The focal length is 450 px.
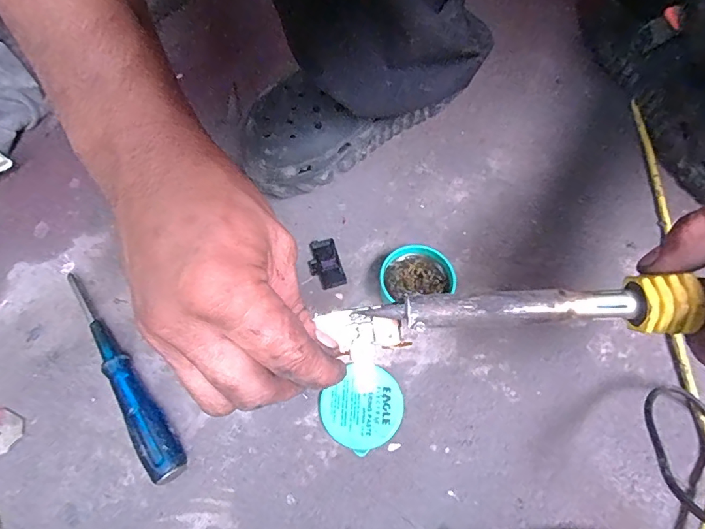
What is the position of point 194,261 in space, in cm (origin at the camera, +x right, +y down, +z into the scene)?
(-5.9, -0.1, 16.8)

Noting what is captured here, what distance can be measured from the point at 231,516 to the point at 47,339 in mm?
214

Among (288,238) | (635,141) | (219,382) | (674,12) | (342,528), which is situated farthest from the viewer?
(635,141)

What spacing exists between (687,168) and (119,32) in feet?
1.564

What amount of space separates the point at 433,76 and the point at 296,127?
0.130m

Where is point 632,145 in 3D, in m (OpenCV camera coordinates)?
(0.281, -0.120, 0.460)

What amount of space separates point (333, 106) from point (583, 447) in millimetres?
342

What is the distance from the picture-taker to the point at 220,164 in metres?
0.197

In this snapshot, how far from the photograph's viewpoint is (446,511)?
1.060 feet

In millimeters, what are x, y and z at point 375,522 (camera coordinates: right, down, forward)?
(16, 183, 321)

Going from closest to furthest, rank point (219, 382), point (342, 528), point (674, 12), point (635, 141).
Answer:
point (219, 382)
point (342, 528)
point (674, 12)
point (635, 141)

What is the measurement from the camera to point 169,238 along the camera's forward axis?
0.175 meters

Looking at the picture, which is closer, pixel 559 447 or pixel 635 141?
pixel 559 447

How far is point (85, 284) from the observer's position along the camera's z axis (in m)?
0.394

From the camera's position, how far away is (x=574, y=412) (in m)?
0.349

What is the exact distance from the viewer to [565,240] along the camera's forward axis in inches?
16.39

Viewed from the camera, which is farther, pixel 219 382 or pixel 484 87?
pixel 484 87

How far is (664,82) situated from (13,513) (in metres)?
0.656

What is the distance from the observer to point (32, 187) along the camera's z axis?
0.438m

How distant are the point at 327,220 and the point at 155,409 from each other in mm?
214

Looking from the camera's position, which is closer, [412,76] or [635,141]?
[412,76]

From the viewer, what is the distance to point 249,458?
1.111 ft

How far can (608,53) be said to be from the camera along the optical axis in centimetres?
48.9
